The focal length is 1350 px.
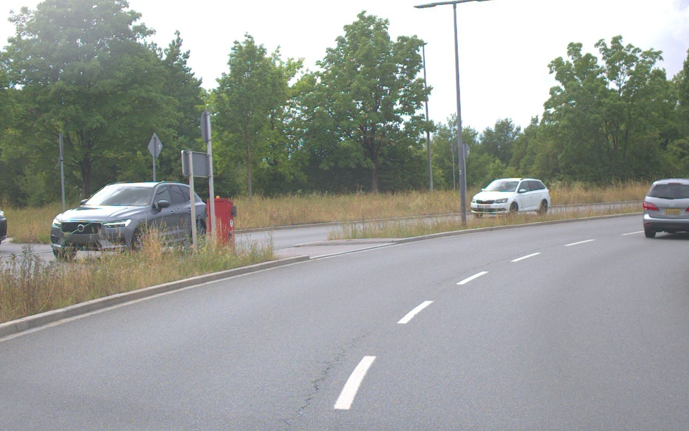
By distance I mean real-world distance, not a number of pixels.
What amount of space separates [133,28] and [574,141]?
27.5m

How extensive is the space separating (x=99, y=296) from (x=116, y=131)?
149ft

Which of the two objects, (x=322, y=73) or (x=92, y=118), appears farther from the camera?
(x=322, y=73)

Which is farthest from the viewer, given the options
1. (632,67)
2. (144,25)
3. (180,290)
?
(632,67)

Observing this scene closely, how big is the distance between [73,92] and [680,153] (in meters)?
36.0

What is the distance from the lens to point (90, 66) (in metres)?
60.9

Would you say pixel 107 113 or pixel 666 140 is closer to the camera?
pixel 107 113

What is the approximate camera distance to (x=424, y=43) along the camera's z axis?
6902 cm

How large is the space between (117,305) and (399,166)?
5555 cm

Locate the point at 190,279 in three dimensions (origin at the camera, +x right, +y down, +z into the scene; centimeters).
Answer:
(-233, 96, 2041)

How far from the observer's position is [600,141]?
75927 millimetres

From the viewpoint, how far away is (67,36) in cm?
6127

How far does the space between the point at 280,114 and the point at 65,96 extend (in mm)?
9813

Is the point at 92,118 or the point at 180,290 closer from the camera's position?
the point at 180,290

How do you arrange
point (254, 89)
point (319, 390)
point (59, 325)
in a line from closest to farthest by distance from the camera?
point (319, 390)
point (59, 325)
point (254, 89)

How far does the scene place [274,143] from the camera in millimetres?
68450

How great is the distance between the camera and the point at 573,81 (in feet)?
253

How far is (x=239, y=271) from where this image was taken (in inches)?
870

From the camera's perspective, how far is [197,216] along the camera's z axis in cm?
2469

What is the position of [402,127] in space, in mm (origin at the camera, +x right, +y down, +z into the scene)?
(3065, -4585, 70930)

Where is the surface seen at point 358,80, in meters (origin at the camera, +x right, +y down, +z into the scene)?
(0.73, -6.86, 69.10)

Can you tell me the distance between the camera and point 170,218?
2843cm

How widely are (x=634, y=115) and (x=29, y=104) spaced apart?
32.8 metres
